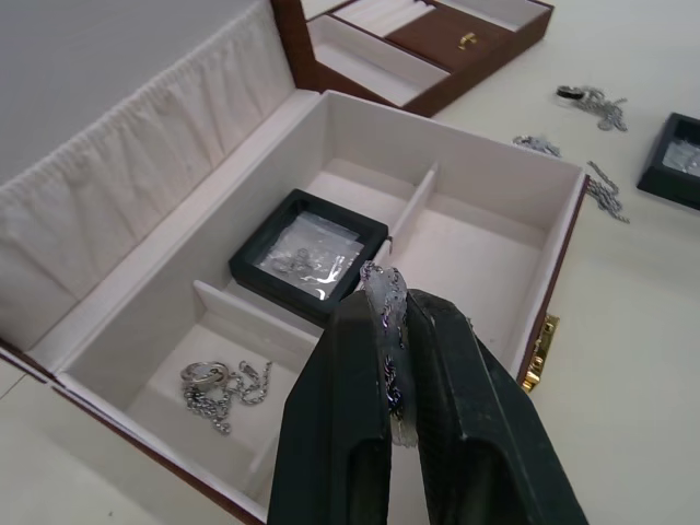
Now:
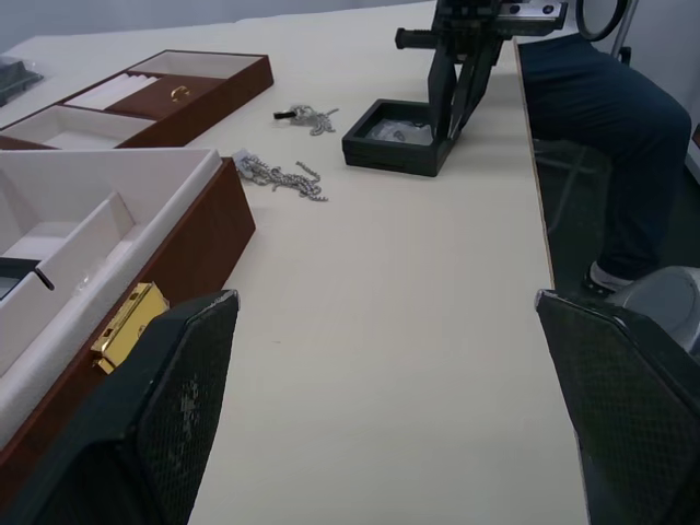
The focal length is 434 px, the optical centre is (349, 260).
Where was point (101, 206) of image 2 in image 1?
[429, 177]
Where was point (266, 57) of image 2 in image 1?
[551, 9]
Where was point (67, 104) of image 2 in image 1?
[337, 16]
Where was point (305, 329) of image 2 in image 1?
[626, 369]
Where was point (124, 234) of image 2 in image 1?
[427, 201]
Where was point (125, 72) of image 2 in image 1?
out of view
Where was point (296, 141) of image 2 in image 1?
[584, 132]
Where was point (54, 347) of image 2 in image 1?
[511, 373]
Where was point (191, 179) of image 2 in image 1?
[572, 205]
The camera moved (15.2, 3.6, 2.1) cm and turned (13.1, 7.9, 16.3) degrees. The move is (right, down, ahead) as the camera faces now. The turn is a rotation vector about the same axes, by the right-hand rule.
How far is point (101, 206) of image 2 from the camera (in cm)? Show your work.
In image 1: (429, 177)
Lens distortion: small
Without the rotation = (429, 177) rotated by (-13.1, -7.9, -16.3) degrees = (356, 266)
Parallax in x = 356 - 101 = 255 px
Pixels from centre = 356 - 349 = 7 px
Depth = (focal length * move right - pixels from centre * move ahead) / parallax = (434 * 15.2 - 7 * 2.1) / 255 = (6596.8 - 14.7) / 255 = 6582.1 / 255 = 25.8 cm
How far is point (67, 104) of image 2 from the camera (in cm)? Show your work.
In image 1: (337, 16)
Lens distortion: small
Without the rotation = (337, 16) rotated by (-13.1, -7.9, -16.3) degrees = (231, 149)
Parallax in x = 231 - 67 = 164 px
Pixels from centre = 231 - 349 = -118 px
Depth = (focal length * move right - pixels from centre * move ahead) / parallax = (434 * 15.2 - (-118) * 2.1) / 164 = (6596.8 - (-247.8)) / 164 = 6844.6 / 164 = 41.7 cm
